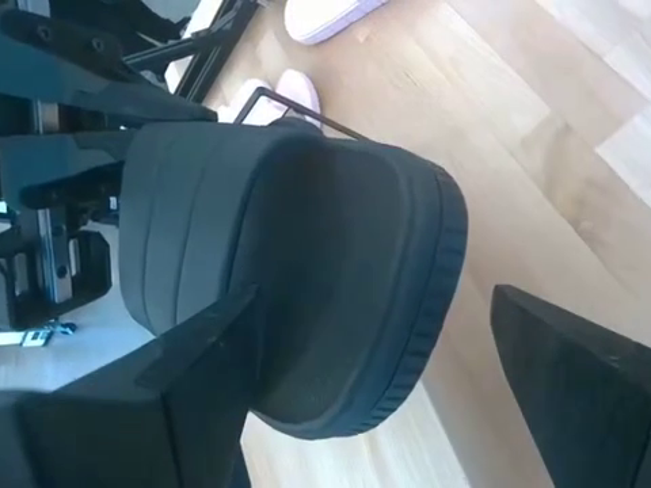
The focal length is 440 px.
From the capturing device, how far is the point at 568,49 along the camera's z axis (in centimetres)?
34.8

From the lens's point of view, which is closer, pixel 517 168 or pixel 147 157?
pixel 147 157

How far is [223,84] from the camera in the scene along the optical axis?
751 mm

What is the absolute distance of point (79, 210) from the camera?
0.20 metres

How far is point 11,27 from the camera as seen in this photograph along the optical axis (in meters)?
0.15

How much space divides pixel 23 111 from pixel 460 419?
383mm

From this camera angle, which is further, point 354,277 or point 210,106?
point 210,106

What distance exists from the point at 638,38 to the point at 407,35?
22.5cm

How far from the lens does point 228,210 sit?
11.9 centimetres

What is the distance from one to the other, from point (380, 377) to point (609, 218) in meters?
0.29

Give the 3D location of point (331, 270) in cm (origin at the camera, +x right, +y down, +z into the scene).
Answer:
(0.2, 0.7, 11.5)

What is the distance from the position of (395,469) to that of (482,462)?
9.7 centimetres

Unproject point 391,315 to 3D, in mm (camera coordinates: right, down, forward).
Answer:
(15, 17, 102)

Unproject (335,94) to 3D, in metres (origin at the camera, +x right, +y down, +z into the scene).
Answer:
(0.013, -0.187, 0.547)

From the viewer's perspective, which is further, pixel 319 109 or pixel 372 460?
pixel 319 109

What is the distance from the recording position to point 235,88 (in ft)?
2.36

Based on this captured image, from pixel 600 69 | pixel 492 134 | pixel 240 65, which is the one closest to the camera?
pixel 600 69

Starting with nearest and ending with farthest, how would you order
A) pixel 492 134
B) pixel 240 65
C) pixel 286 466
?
pixel 492 134 → pixel 286 466 → pixel 240 65

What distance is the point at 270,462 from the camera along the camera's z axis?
1.887 feet

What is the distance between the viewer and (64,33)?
0.17 m

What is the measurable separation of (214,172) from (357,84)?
0.44 meters

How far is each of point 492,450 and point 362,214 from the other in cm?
34.0

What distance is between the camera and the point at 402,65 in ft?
1.55
